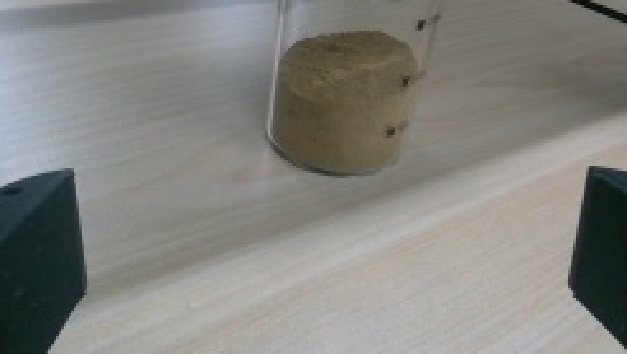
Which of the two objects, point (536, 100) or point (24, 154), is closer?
point (24, 154)

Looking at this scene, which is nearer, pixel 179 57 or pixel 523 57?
pixel 179 57

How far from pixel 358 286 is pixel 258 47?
0.199 meters

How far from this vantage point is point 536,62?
0.389 metres

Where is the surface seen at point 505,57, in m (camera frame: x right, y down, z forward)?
(0.134, -0.084, 0.389)

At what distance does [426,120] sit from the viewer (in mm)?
296

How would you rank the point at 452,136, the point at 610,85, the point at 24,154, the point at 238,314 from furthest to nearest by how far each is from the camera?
the point at 610,85, the point at 452,136, the point at 24,154, the point at 238,314

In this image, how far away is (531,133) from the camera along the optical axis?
300mm

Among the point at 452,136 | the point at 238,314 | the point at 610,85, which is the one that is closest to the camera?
the point at 238,314

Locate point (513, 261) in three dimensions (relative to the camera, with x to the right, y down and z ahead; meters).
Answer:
(0.075, 0.031, 0.214)

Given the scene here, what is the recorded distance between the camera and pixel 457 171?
26.0 centimetres

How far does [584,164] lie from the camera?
282 millimetres

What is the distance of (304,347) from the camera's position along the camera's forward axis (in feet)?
0.546

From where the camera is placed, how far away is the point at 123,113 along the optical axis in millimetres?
257

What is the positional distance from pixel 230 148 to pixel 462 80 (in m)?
0.171

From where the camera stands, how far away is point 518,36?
1.398 feet

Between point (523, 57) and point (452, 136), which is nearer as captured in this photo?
point (452, 136)

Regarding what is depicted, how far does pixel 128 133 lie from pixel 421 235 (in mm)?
134

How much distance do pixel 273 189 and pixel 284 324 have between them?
0.069 m

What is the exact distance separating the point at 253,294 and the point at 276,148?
3.39 inches

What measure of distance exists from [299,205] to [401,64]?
68 mm

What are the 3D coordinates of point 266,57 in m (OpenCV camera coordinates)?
(-0.029, -0.073, 0.333)

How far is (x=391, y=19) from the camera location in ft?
0.664
